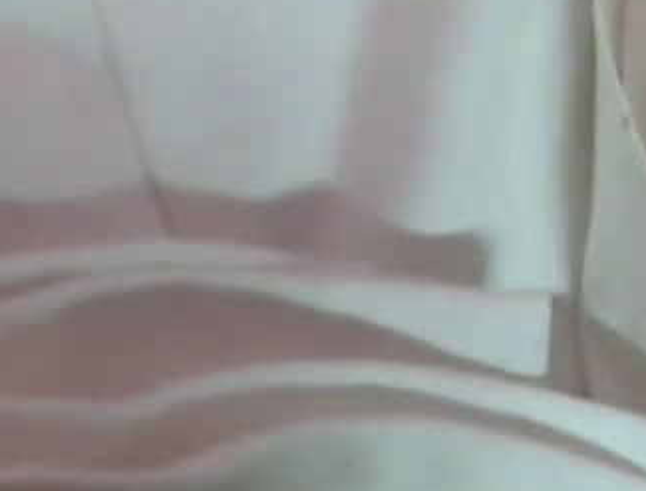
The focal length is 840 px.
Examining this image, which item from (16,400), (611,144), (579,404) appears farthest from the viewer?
(611,144)

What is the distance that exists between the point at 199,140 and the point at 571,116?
67 mm

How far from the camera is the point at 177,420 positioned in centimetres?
9.1

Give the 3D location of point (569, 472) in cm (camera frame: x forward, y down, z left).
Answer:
(10.9, 3.0, -3.5)

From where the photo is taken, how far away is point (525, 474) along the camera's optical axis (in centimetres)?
10.6

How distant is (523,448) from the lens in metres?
0.106

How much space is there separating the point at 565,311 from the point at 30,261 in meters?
0.084

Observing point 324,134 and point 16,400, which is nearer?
point 16,400

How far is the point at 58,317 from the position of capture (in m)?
0.091

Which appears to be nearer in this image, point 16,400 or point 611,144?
point 16,400

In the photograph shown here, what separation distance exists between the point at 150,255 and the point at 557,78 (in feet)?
0.262

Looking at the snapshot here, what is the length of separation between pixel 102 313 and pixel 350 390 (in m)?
0.031

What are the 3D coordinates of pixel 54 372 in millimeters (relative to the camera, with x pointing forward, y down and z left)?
(90, 14, 30)

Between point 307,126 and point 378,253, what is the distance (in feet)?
0.065

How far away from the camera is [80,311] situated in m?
0.092

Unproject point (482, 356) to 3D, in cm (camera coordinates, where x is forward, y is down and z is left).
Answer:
(11.1, 1.4, -2.1)

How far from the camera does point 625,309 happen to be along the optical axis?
0.131m

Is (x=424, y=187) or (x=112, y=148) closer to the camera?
(x=112, y=148)

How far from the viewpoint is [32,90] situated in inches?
3.79

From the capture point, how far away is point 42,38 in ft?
0.323

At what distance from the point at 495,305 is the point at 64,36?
6.6 centimetres

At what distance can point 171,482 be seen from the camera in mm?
89

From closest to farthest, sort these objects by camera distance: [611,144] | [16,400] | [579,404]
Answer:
1. [16,400]
2. [579,404]
3. [611,144]
